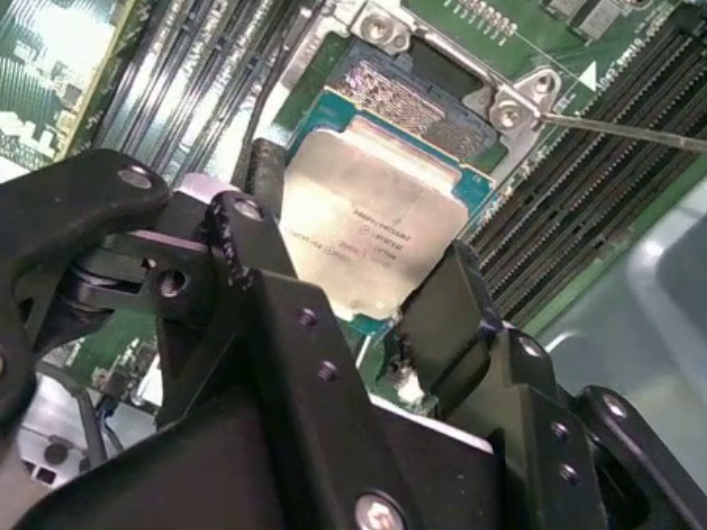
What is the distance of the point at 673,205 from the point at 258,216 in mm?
155

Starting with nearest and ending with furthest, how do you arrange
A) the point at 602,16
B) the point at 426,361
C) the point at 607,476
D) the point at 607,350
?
the point at 607,476 → the point at 426,361 → the point at 602,16 → the point at 607,350

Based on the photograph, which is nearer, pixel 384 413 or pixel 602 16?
pixel 384 413

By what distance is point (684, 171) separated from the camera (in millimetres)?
200

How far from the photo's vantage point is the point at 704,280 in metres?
0.187

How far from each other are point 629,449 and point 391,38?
119 millimetres

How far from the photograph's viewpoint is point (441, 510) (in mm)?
78

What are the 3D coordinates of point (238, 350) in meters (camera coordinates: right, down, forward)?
(-0.017, 0.012, 0.088)

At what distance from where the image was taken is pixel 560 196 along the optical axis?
20.2cm

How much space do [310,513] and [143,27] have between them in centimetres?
15.1

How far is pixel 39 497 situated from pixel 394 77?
0.148 metres

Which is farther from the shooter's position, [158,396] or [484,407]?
[158,396]

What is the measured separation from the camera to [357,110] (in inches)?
5.26

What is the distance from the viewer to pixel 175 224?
0.107m

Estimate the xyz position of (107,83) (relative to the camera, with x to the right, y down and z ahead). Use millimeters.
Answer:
(-66, -49, 162)

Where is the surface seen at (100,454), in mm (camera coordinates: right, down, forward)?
(-91, 68, 217)

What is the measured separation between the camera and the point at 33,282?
0.077 meters

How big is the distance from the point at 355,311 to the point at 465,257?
0.101ft

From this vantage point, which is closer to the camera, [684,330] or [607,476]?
[607,476]

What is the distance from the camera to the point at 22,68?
0.175 m

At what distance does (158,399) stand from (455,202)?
164mm

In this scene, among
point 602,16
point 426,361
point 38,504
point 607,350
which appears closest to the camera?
point 38,504

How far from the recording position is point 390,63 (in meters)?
0.176
